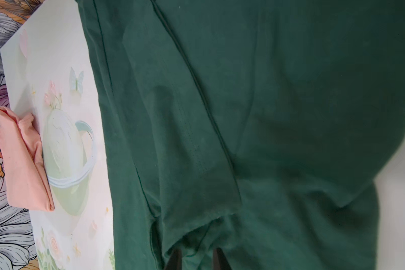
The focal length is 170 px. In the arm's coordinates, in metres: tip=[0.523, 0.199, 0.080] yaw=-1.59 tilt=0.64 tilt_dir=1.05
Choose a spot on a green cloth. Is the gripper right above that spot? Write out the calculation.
Green cloth: at (272, 104)
Where the gripper would land: (230, 216)
Gap right in the image ≈ 0.024 m
Gap up in the image ≈ 0.079 m
Image right, in the arm's axes = (cos(yaw), sin(yaw)) = (cos(-1.59), sin(-1.59)) = (-0.019, -1.000)
Image up, in the arm's axes = (-sin(yaw), cos(yaw)) = (1.000, -0.019)
Move = gap right · image right + gap up · image up = 0.024 · (-0.019, -1.000) + 0.079 · (1.000, -0.019) = (0.079, -0.026) m
Target = tip + move = (0.523, 0.199) + (0.079, -0.026) = (0.602, 0.173) m
Distance to move = √(0.079² + (-0.026)²) = 0.083 m
Lined up (within 0.02 m)? 0.083 ≥ 0.02, so no
